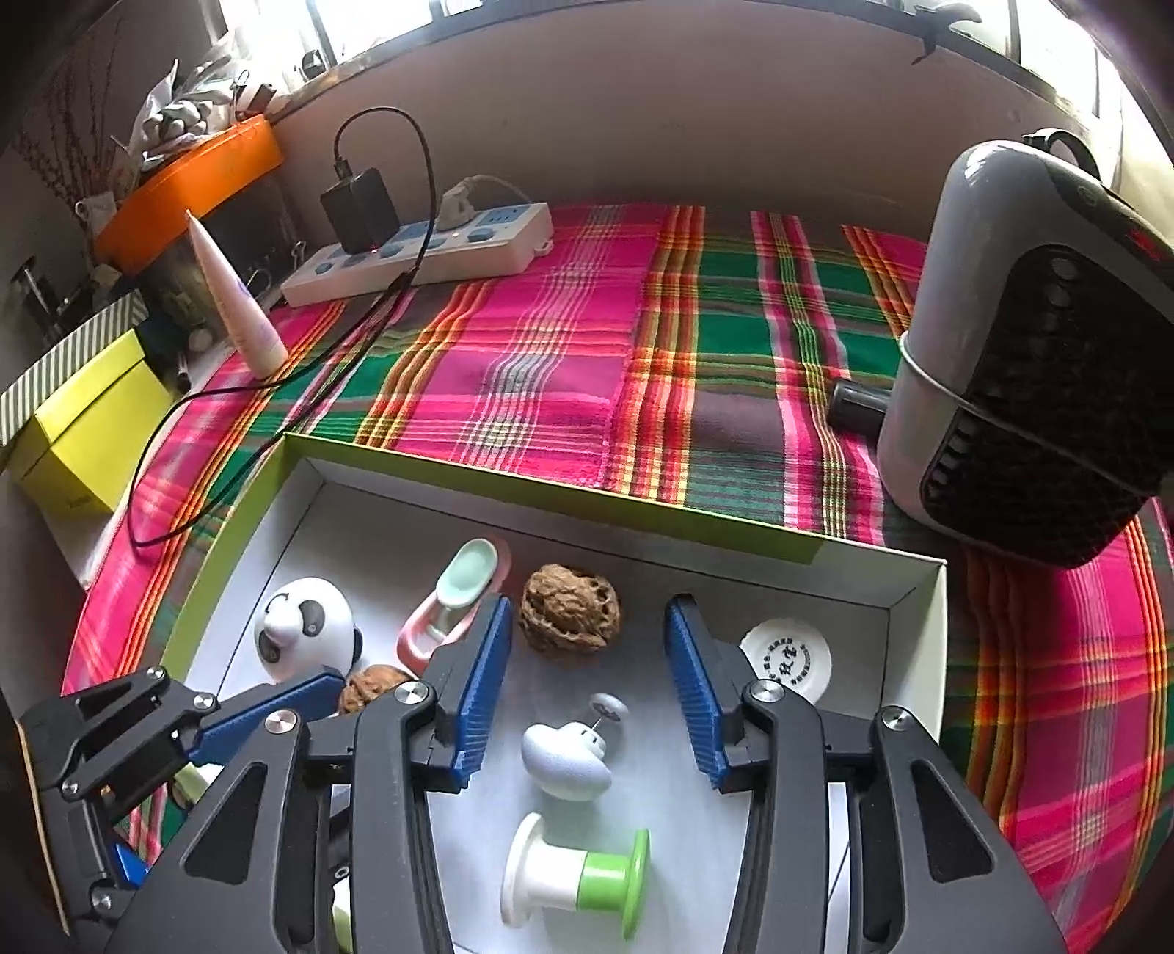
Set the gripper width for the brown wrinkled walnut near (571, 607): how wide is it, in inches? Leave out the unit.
1.1
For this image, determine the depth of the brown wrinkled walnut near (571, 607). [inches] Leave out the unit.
4.4
